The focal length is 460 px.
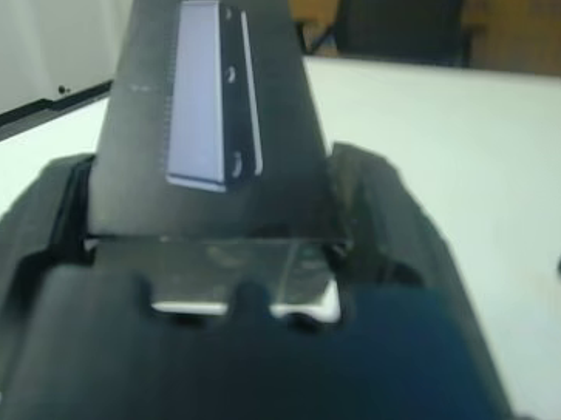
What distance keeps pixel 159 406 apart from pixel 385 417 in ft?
0.074

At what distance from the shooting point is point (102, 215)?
8.6 centimetres

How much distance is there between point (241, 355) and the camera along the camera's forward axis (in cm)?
5.0

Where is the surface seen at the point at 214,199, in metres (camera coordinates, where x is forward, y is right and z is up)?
(0.092, -0.013, 0.002)

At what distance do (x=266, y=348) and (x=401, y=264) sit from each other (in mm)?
35

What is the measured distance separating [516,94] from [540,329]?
520 millimetres

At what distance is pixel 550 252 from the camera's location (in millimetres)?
395

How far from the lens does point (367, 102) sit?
2.355 ft

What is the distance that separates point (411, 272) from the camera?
78 mm

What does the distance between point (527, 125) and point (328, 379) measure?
0.667 metres

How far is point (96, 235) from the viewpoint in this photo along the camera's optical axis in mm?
83

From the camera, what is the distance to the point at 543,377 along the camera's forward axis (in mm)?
288

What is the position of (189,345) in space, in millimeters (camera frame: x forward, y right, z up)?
(50, -10, -15)

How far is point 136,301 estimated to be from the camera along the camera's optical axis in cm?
5.3

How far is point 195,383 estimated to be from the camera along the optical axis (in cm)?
4.7

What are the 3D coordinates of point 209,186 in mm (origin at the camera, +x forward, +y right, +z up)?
(94, -15, 5)
